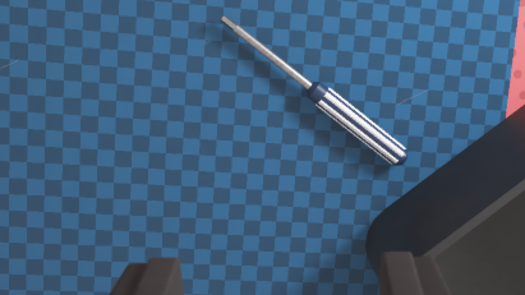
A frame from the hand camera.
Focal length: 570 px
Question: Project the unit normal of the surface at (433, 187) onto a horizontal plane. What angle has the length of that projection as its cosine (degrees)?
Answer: 0

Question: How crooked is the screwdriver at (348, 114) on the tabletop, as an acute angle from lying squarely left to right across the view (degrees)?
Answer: 37

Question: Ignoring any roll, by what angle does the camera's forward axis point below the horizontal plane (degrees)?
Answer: 80

